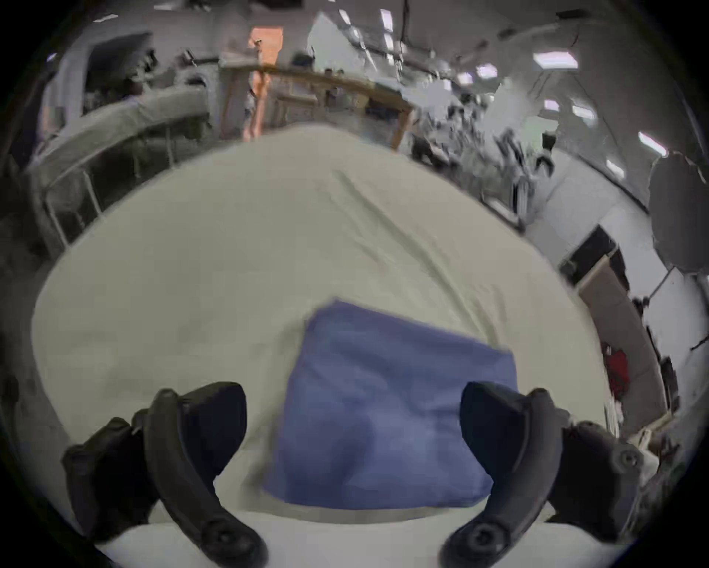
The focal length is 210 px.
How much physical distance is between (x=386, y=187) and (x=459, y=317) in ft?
1.338

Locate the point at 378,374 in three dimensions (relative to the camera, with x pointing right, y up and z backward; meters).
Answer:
(0.023, -0.088, -0.194)

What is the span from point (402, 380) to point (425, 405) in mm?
36

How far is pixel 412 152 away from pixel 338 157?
3.418 metres

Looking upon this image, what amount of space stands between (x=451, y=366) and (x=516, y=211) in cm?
297.8

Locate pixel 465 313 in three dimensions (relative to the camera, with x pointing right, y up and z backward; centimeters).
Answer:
(16.6, -4.4, -28.8)

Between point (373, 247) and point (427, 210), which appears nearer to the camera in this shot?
point (373, 247)

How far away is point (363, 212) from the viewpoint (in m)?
0.382

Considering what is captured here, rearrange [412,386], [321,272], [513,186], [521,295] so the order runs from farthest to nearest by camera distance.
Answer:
[513,186], [521,295], [321,272], [412,386]

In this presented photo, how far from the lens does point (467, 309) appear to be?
0.972 feet

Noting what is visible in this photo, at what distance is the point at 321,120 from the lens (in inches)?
82.61

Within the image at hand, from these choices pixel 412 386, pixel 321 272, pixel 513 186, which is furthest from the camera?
pixel 513 186

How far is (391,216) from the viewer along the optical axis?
0.409 meters

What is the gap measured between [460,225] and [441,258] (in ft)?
0.817

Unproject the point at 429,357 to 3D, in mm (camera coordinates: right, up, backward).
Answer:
(83, -80, -214)

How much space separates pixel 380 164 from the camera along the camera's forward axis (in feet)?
2.184

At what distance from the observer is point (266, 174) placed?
0.407 meters

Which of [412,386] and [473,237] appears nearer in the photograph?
[412,386]

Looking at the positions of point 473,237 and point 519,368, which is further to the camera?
point 473,237

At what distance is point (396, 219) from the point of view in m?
0.408

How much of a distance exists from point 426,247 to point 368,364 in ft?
0.861

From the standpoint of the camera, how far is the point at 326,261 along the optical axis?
279mm

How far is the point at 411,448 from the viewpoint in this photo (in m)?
0.149
